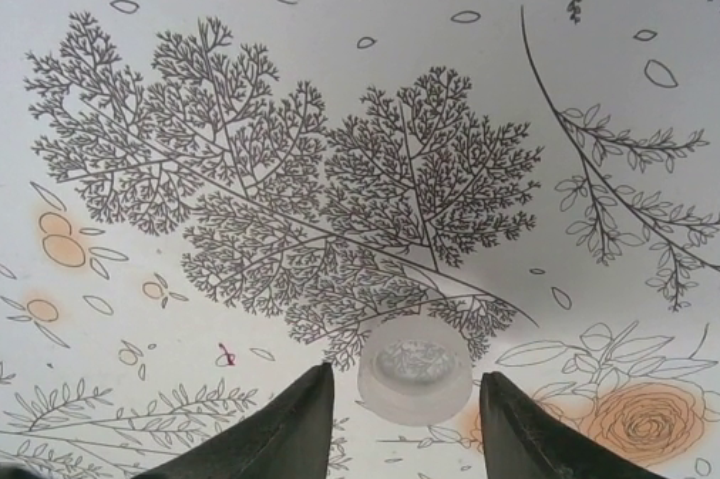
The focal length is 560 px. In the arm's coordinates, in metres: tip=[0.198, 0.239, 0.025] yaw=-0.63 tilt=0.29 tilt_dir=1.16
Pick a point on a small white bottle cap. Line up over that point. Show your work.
Small white bottle cap: at (414, 360)
Spot straight below the gripper: (409, 347)
Offset right in the picture ≈ 0.002 m
Offset up in the picture ≈ -0.004 m
Picture right, in the arm's axes = (cos(yaw), sin(yaw)) = (cos(-0.63), sin(-0.63)) = (0.808, -0.589)
Picture up, in the arm's axes = (-sin(yaw), cos(yaw)) = (0.589, 0.808)
Move = offset right × picture right + offset up × picture up = 0.002 × (0.808, -0.589) + (-0.004) × (0.589, 0.808) = (-0.001, -0.004) m
New position = tip + move = (0.198, 0.239) + (-0.001, -0.004) = (0.197, 0.235) m
Length of the move = √((-0.001)² + (-0.004)²) = 0.004 m
Lined up to begin with (within 0.02 m)? 0.004 < 0.02, so yes
